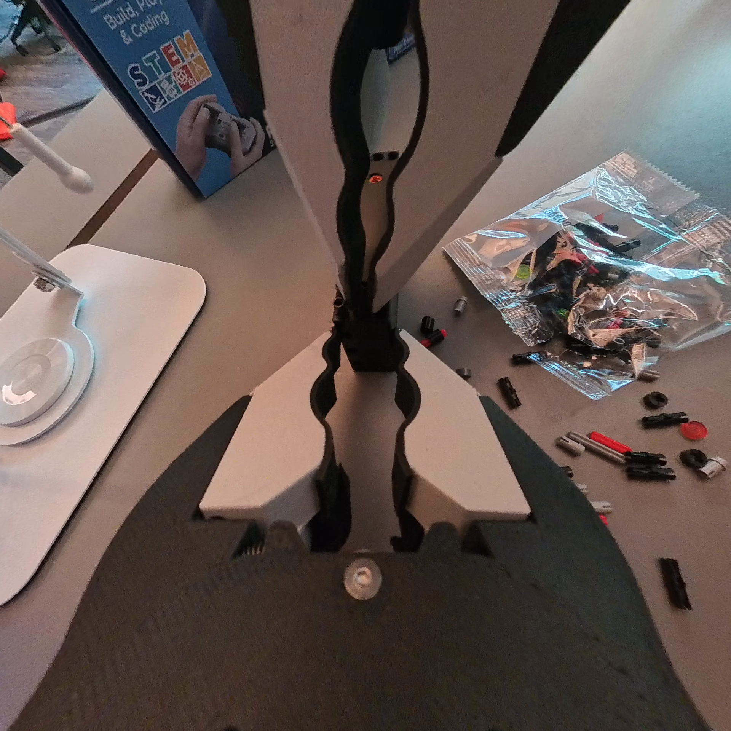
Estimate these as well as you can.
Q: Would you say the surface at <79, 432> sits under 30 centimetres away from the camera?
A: yes
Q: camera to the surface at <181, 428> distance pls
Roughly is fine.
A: 18 centimetres
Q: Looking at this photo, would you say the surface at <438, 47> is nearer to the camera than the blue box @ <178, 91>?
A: yes
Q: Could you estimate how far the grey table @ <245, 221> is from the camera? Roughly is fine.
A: 25 centimetres
